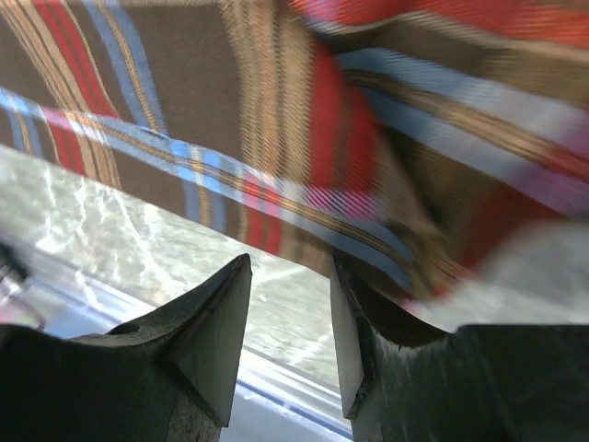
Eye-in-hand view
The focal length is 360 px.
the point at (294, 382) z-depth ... 11 in
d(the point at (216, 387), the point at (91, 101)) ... 5 in
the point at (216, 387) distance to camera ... 4 in
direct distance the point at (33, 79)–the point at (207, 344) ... 6 in
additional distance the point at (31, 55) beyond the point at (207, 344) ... 3 in
